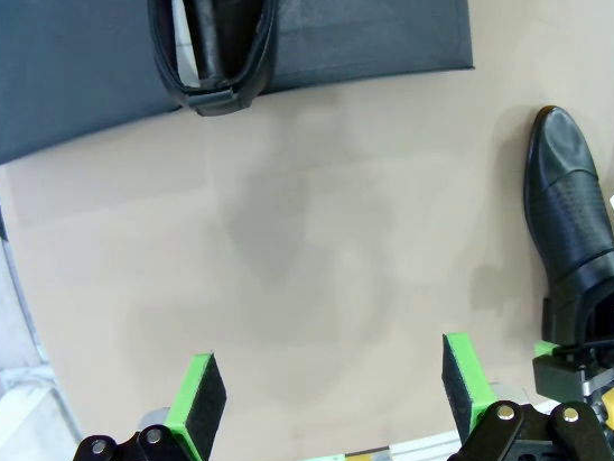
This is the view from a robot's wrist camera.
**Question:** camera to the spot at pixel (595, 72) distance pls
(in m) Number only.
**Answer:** 0.331

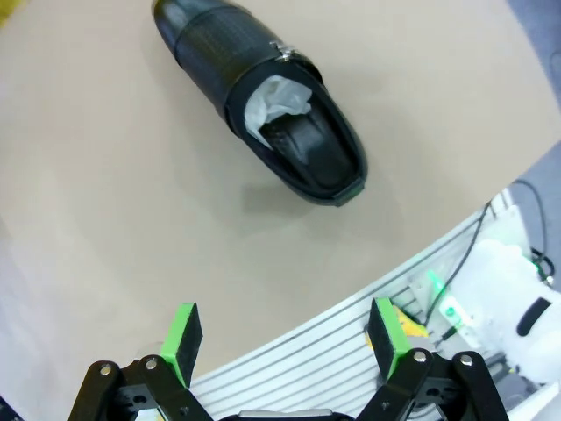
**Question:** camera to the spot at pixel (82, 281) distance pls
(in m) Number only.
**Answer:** 0.357

